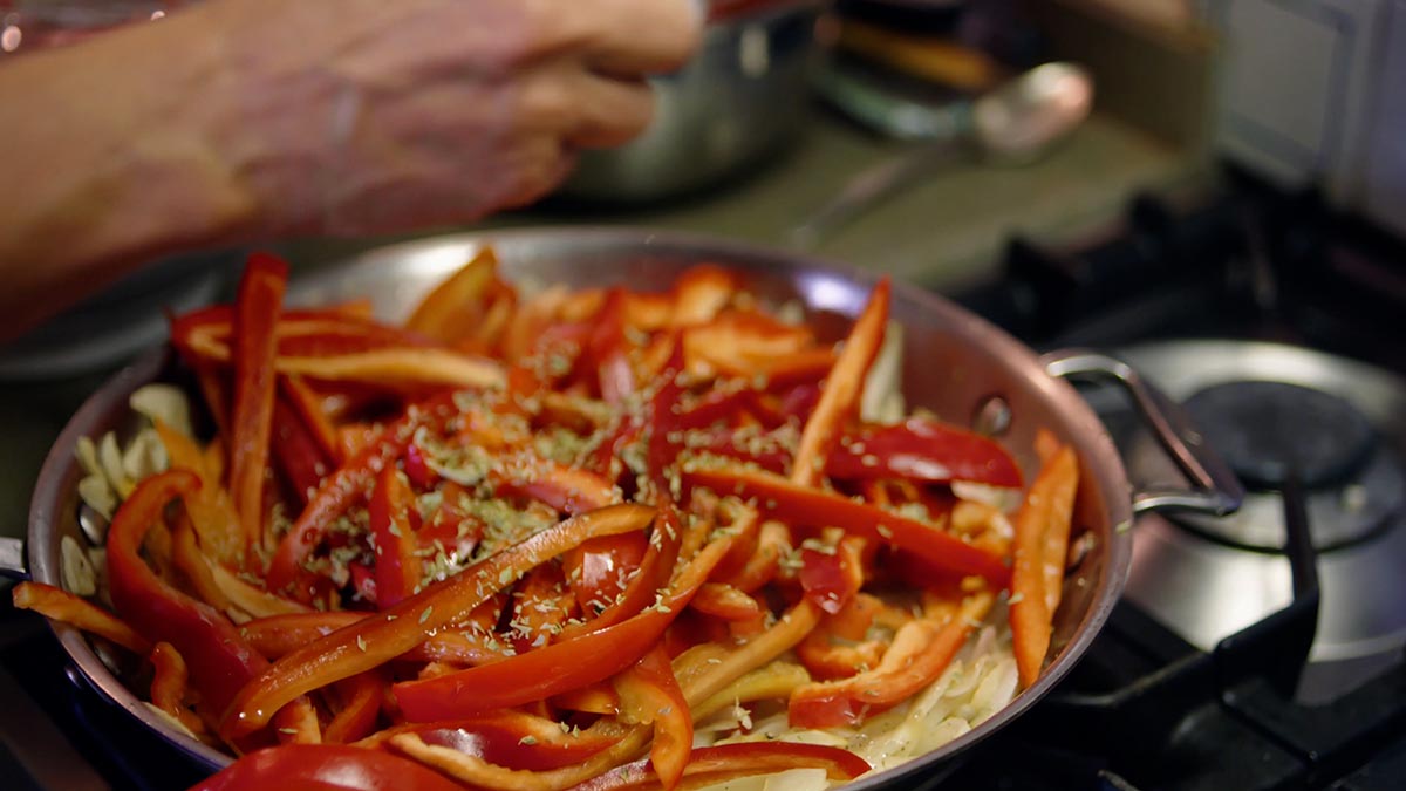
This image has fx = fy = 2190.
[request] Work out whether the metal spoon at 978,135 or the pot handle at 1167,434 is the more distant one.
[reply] the metal spoon
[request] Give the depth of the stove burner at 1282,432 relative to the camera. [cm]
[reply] 69.8 cm
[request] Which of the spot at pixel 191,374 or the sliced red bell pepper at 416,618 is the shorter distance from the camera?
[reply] the sliced red bell pepper at 416,618
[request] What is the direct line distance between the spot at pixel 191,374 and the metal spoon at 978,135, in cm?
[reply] 36.1 cm
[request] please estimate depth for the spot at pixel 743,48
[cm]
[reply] 80.8 cm
